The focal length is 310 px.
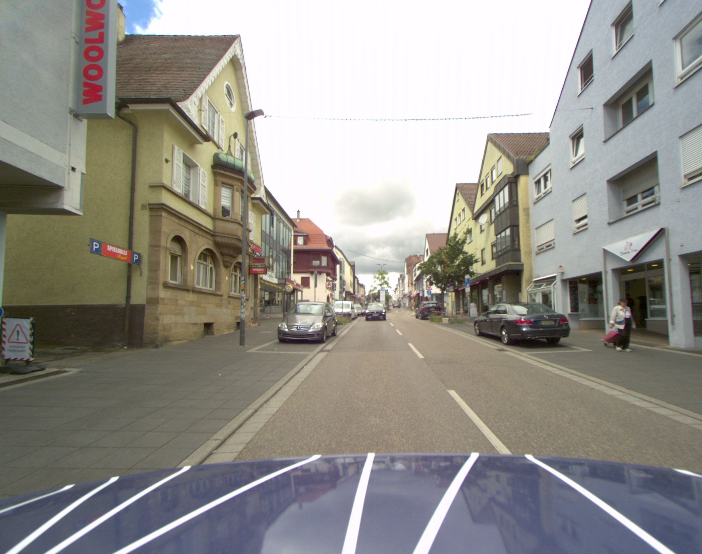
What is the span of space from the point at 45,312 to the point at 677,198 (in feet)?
63.3

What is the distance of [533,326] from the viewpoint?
9182 mm

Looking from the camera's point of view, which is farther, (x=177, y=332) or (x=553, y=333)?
(x=177, y=332)

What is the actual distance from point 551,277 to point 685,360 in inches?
351

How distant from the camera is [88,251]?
27.6 ft

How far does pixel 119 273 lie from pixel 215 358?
14.1 ft

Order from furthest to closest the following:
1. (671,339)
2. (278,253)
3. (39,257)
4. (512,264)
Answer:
(278,253) → (512,264) → (39,257) → (671,339)

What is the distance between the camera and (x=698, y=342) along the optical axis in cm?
807

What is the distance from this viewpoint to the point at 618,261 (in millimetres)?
10539

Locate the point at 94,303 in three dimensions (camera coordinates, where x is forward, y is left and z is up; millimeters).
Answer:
(10157, 7935, -888)

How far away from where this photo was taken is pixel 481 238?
2547cm

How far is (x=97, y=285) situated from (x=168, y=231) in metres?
2.67

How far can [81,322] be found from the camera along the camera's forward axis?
10039 mm

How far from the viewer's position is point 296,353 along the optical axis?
10006 millimetres

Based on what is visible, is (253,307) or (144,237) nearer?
(144,237)

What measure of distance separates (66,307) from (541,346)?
15665 mm

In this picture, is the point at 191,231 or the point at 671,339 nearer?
the point at 671,339

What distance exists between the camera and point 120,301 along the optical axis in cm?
1012

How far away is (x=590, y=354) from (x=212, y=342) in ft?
42.5

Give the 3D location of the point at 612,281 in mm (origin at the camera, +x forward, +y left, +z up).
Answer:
(10797, -9793, -168)

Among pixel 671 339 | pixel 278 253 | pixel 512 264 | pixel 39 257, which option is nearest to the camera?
pixel 671 339

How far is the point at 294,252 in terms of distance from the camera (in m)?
37.6

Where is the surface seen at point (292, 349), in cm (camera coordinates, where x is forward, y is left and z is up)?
(1067, 199, -255)
